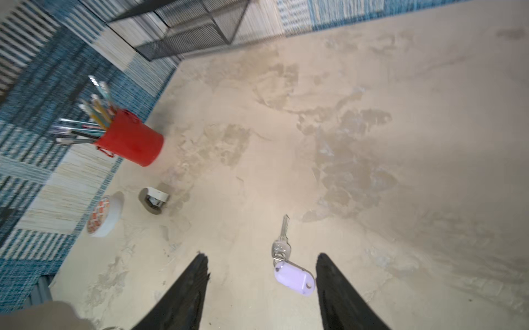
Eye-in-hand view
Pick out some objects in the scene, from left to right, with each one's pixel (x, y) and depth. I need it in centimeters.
- paintbrush: [64, 141], 35.3 cm
- paintbrush: [68, 132], 37.5 cm
- paintbrush: [85, 107], 32.9 cm
- paintbrush: [96, 101], 34.0 cm
- paintbrush: [104, 87], 36.9 cm
- red bucket: [126, 137], 40.8 cm
- silver key: [281, 251], 24.0 cm
- purple key tag: [298, 279], 21.8 cm

